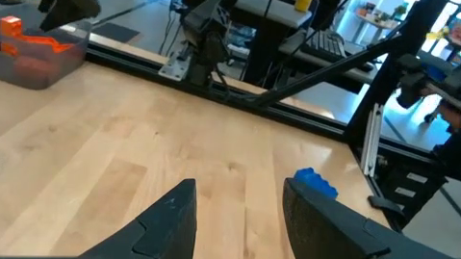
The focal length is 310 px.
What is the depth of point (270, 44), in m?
1.096
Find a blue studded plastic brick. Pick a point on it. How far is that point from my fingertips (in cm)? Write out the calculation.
Where the fingertips would meet: at (237, 197), depth ≈ 11.0 cm
Blue studded plastic brick: at (305, 172), depth ≈ 49.9 cm
Forward = object depth − fingertip depth = 49.9 − 11.0 = 38.9 cm
Right of the fingertips ≈ 14.5 cm
Down from the fingertips ≈ 2.9 cm
Straight-line distance = √(forward² + right² + down²) = √(38.9² + 14.5² + 2.9²) = 41.6 cm
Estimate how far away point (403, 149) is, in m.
0.719
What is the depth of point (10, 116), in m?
0.434
